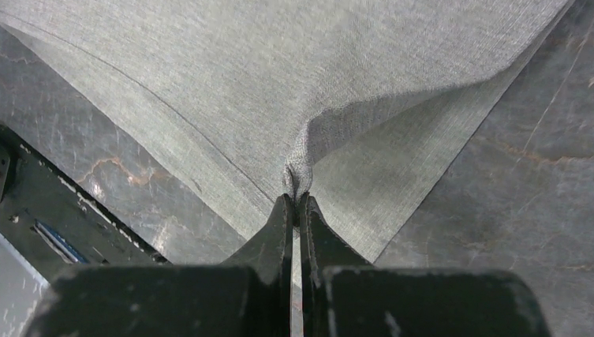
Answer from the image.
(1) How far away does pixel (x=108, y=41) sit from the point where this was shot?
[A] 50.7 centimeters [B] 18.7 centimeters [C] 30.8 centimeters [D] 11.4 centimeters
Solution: C
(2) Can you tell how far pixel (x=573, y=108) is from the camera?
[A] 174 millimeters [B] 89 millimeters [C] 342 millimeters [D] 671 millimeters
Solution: A
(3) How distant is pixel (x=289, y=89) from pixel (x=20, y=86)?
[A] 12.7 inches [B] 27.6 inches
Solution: A
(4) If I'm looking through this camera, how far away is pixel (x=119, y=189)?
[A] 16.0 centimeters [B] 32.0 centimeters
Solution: B
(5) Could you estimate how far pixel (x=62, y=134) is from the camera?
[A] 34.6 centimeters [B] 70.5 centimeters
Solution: A
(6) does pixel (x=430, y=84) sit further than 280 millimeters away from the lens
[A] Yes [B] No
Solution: B
